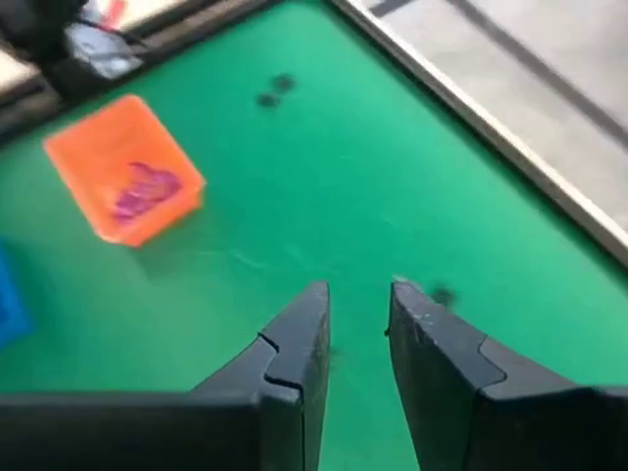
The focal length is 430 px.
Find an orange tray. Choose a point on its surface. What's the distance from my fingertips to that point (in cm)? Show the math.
Where the fingertips would meet: at (369, 306), depth ≈ 10.9 cm
Orange tray: at (130, 175), depth ≈ 50.7 cm
Ahead = object depth − fingertip depth = 50.7 − 10.9 = 39.8 cm
Right of the fingertips ≈ -24.6 cm
Down from the fingertips ≈ -8.7 cm
Straight-line distance = √(ahead² + right² + down²) = √(39.8² + (-24.6)² + (-8.7)²) = 47.6 cm
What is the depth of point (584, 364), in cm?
43.0
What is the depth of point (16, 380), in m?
0.417
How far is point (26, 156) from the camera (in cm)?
52.3
